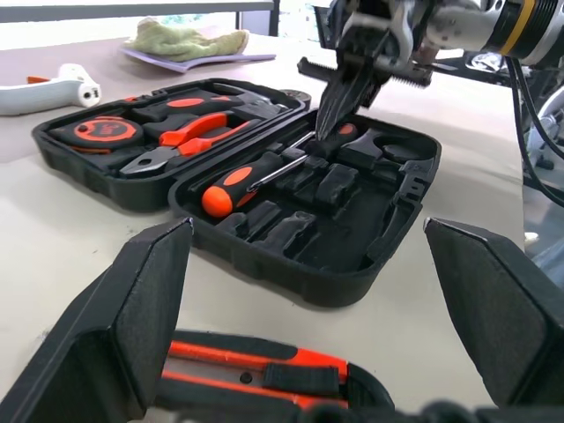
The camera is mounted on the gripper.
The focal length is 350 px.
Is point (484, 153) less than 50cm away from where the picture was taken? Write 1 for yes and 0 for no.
1

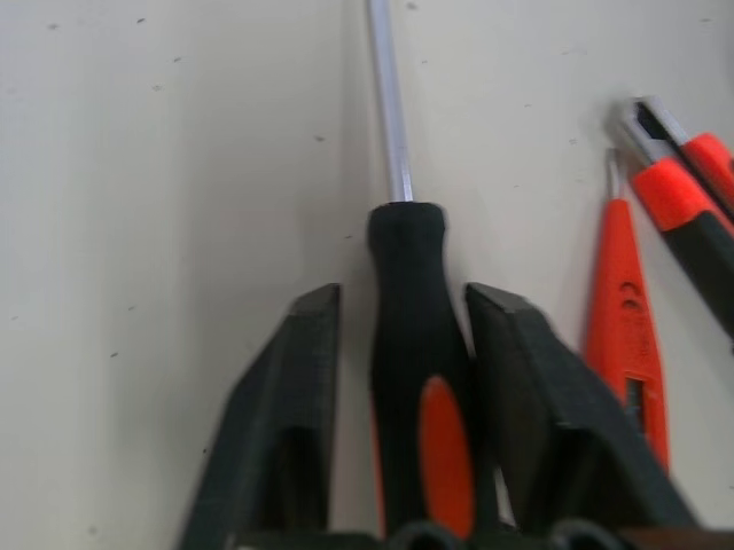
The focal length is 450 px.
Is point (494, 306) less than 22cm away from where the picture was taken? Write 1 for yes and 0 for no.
1

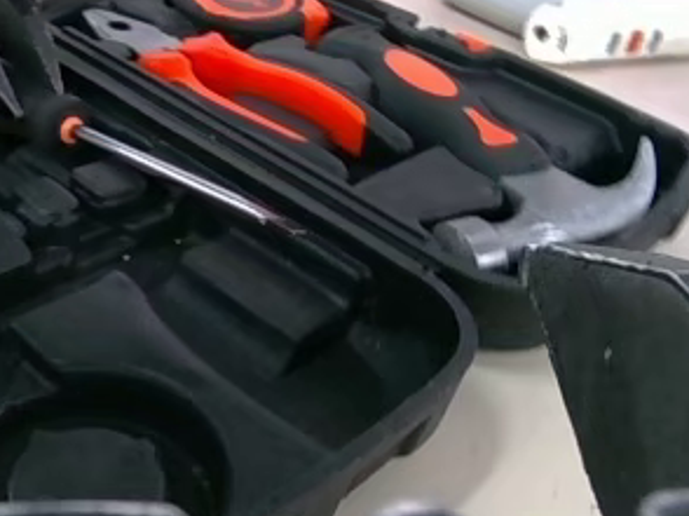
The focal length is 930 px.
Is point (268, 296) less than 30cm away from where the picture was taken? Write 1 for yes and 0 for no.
1

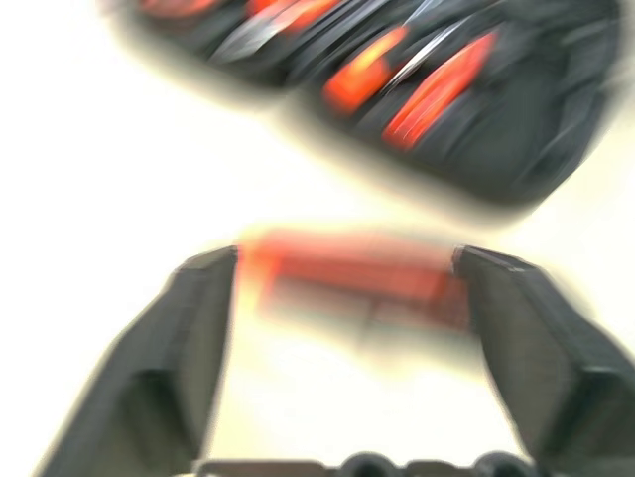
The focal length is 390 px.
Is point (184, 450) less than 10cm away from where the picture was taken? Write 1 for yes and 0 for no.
1

